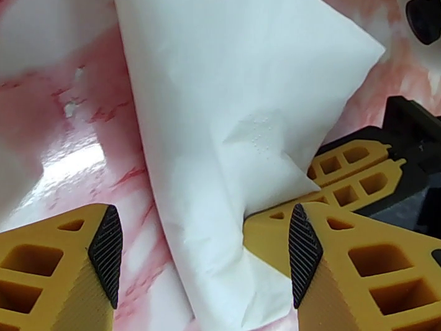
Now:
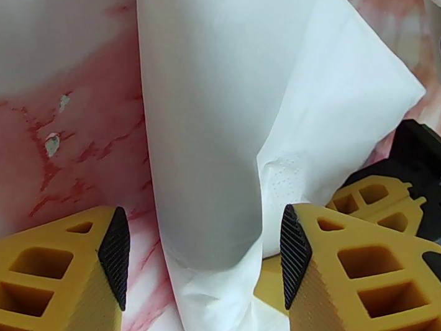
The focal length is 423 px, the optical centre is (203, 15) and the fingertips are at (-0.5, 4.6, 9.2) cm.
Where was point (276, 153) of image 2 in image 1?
[248, 112]
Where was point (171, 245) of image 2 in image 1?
[164, 205]
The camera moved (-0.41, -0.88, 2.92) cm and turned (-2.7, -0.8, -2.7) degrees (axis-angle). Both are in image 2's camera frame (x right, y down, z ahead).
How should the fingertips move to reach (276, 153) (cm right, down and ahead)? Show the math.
Same point in image 1: (248, 112)
Lens distortion: small
With the camera's turn undone = (248, 112) rotated by (2.7, 0.8, 2.7) degrees = (249, 93)
Shift in y = 93 - 153 = -60 px
Pixels from centre = 93 - 15 = 78 px
Depth = (focal length * move down - pixels from centre * move ahead) / shift = (423 * (-0.88) - 78 * 2.92) / (-60) = (-372.24 - 227.76) / (-60) = -600 / (-60) = 10.0 cm
Right of the camera ≈ 1.8 cm
Down from the camera ≈ 3.5 cm
Offset = (right, down, depth) - fingertips = (1.8, 3.5, 10.0) - (-0.5, 4.6, 9.2) = (2.3, -1.1, 0.8) cm
Between the fingers? maybe
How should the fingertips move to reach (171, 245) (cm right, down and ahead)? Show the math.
Same point in image 1: (164, 205)
Lens distortion: too large to triangulate
Depth ≈ 9.5 cm
Right of the camera ≈ -0.8 cm
Down from the camera ≈ 5.9 cm
Offset = (right, down, depth) - fingertips = (-0.8, 5.9, 9.5) - (-0.5, 4.6, 9.2) = (-0.3, 1.3, 0.3) cm
Between the fingers? maybe
